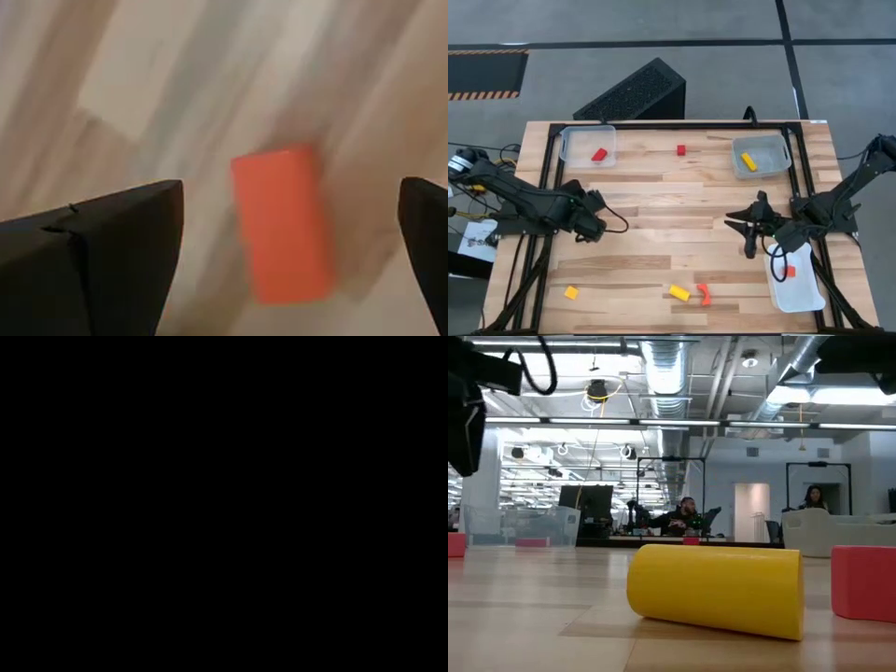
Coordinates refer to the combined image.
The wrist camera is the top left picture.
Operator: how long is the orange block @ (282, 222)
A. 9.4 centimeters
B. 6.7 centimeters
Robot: B. 6.7 centimeters
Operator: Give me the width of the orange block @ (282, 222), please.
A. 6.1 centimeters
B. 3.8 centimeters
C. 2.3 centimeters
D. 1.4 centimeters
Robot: B. 3.8 centimeters
